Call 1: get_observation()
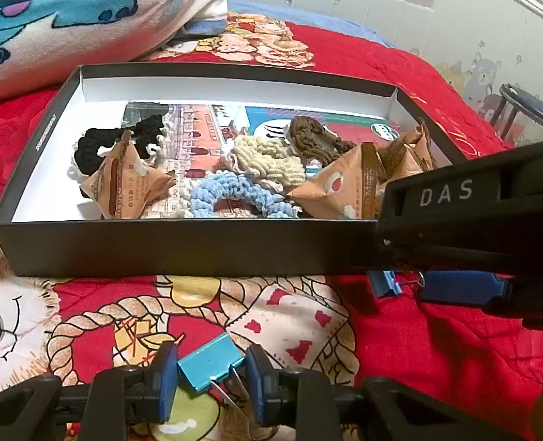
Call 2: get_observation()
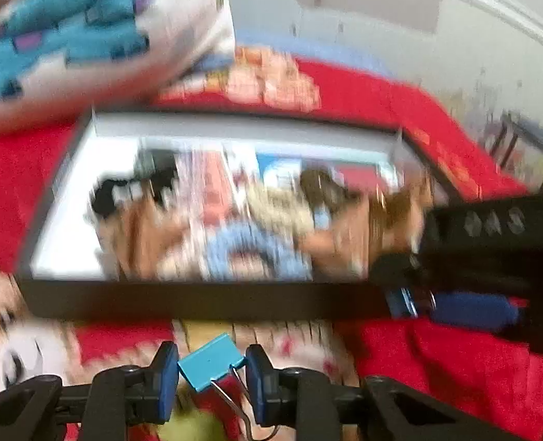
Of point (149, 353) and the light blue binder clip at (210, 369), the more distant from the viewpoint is point (149, 353).
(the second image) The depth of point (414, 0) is 105.9 centimetres.
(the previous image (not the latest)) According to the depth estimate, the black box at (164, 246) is 17.9 centimetres from the camera.
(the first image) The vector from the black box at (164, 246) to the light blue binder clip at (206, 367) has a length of 6.3 centimetres.
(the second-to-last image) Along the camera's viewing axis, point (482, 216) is 8.9 centimetres out.
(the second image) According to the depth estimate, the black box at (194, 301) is 18.8 centimetres from the camera.
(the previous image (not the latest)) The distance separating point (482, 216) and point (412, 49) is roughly 132.4 centimetres.
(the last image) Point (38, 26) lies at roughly 31.4 centimetres from the camera.
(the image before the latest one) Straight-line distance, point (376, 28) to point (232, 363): 125.1 centimetres.
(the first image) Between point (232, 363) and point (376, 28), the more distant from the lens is point (376, 28).
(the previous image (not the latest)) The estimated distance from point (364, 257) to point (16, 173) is 20.3 centimetres.
